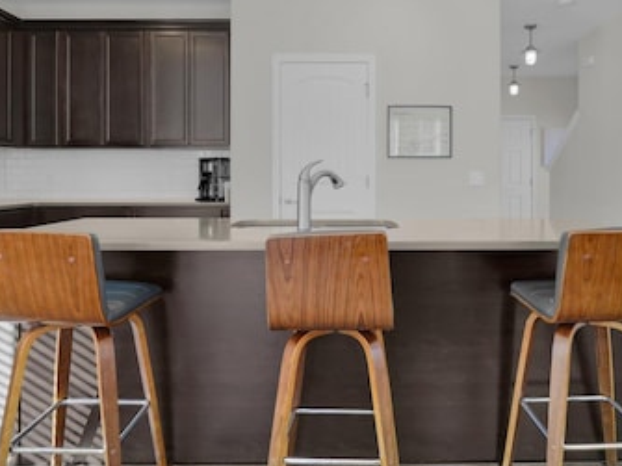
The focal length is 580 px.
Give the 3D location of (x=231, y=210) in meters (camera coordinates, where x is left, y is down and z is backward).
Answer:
(0.61, -0.19, -4.59)

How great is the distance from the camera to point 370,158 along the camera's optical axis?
14.6 feet

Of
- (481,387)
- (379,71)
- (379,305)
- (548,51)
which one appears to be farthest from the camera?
(548,51)

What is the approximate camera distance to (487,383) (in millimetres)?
2211

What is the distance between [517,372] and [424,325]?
0.37 meters

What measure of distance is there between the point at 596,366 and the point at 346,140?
2.70 meters

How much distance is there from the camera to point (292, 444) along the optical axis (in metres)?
2.24

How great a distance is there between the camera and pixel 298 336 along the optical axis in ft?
5.80

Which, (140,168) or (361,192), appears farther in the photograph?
(140,168)

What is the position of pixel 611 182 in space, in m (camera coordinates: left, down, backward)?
(-2.93, -0.49, -5.51)

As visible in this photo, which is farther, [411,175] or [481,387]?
[411,175]

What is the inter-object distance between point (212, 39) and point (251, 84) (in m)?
0.84

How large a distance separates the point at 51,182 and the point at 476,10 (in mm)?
4044

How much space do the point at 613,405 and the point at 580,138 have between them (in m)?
5.01

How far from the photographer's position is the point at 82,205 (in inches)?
190

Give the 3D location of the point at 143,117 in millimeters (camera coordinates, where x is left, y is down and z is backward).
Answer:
(1425, -999, -5020)

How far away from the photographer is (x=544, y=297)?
1.86 metres

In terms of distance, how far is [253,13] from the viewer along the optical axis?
14.3 ft

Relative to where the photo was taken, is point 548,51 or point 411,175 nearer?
point 411,175

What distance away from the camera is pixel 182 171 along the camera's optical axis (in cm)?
543

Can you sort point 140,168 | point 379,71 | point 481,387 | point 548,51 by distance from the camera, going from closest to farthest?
point 481,387, point 379,71, point 140,168, point 548,51

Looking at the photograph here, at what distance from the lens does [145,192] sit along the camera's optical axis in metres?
5.50

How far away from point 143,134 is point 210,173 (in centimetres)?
65
